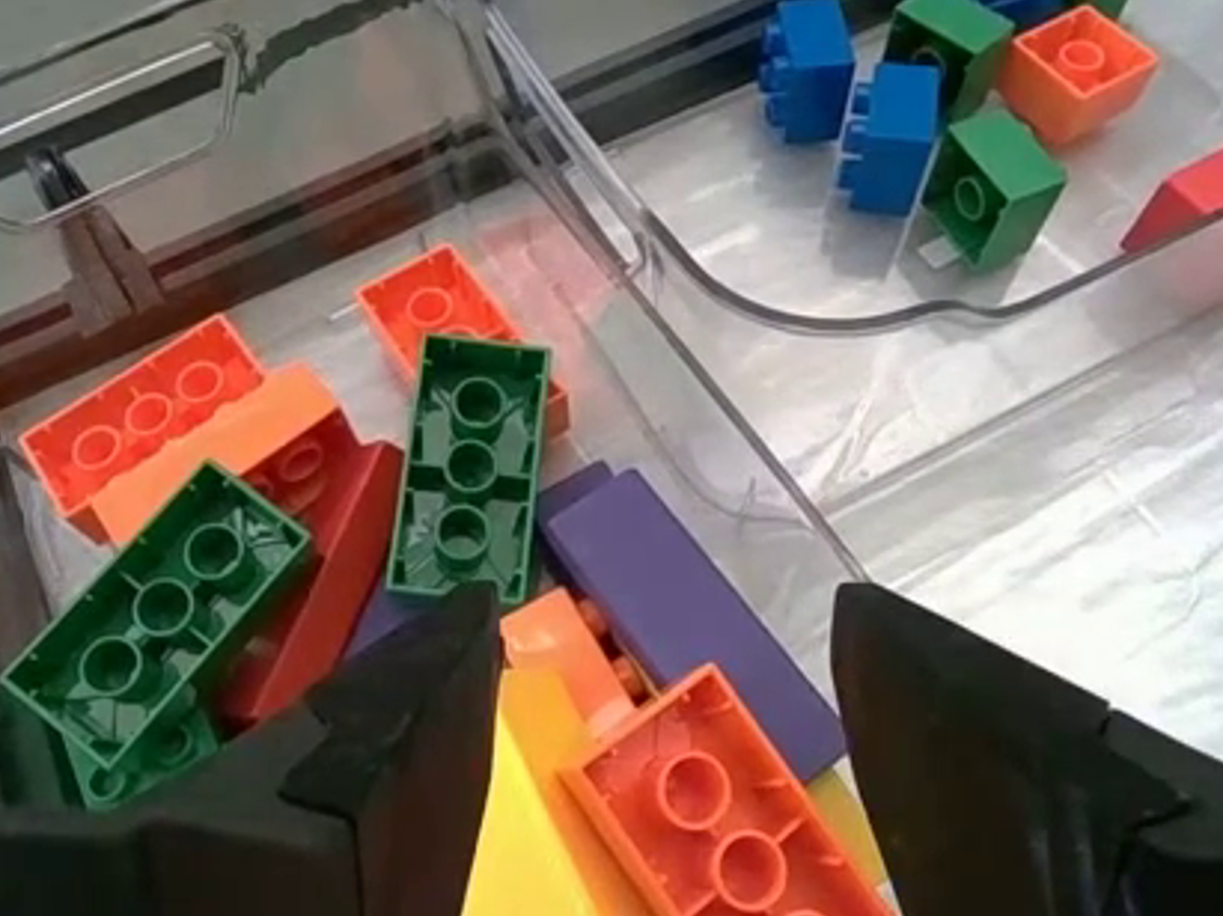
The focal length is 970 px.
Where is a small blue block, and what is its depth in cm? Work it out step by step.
Pixel: (888, 144)
Edges: (883, 213), (898, 62)
Size in pixels = √((898 − 883)² + (213 − 62)²) = 152 px
True size ≈ 4.4 cm
Depth = focal length × true size / size in pixels = 970 × 4.4 / 152 = 28.1 cm
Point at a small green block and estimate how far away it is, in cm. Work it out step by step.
Pixel: (995, 188)
Edges: (944, 138), (1034, 237)
Size in pixels = √((1034 − 944)² + (237 − 138)²) = 134 px
True size ≈ 4.0 cm
Depth = focal length × true size / size in pixels = 970 × 4.0 / 134 = 29.0 cm
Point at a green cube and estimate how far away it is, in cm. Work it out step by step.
Pixel: (947, 37)
Edges: (894, 18), (994, 76)
Size in pixels = √((994 − 894)² + (76 − 18)²) = 116 px
True size ≈ 3.7 cm
Depth = focal length × true size / size in pixels = 970 × 3.7 / 116 = 30.9 cm
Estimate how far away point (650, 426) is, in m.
0.281
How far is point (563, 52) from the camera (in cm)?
33.7
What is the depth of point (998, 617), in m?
0.248
